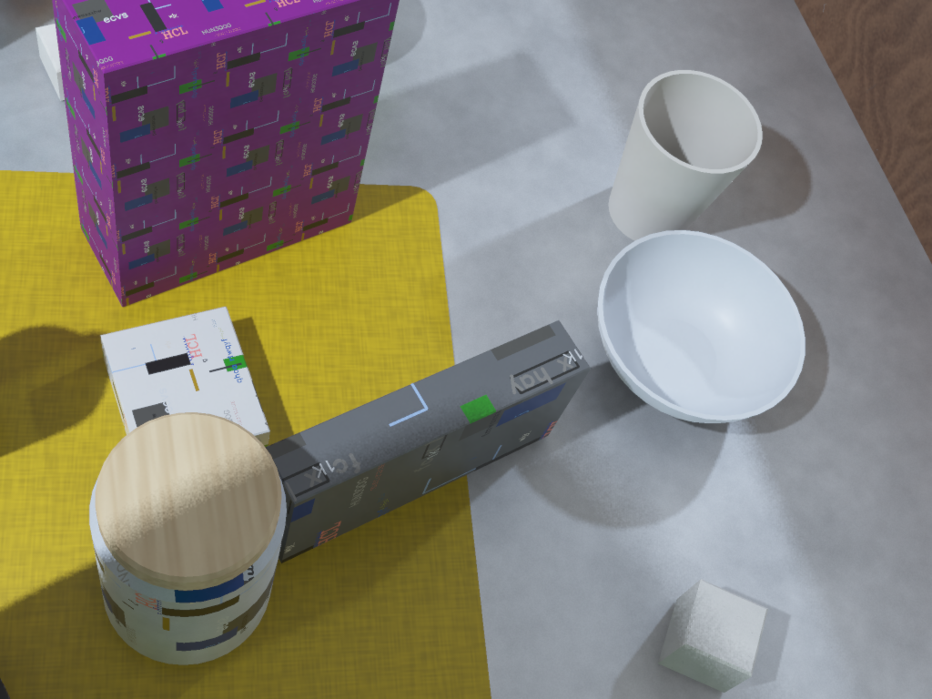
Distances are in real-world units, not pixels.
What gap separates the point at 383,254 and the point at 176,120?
0.209 metres

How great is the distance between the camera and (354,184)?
74.7 cm

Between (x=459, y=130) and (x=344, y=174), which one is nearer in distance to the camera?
(x=344, y=174)

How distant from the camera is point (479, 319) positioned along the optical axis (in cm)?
77.3

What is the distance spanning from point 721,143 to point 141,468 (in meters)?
0.453

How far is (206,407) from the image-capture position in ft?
2.214

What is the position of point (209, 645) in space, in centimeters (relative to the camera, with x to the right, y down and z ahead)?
(-12.8, 14.8, 60.4)

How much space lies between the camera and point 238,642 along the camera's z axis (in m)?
0.629

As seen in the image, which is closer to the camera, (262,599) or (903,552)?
(262,599)

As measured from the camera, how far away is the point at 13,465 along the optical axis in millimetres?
664

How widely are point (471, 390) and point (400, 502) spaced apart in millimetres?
93

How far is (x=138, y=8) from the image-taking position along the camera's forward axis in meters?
0.565

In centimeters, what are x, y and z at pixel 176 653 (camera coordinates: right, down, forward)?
(-14.6, 15.4, 60.7)

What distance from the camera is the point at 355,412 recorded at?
2.034 feet

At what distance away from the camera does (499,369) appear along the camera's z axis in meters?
0.650

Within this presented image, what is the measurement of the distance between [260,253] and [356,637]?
24.9cm
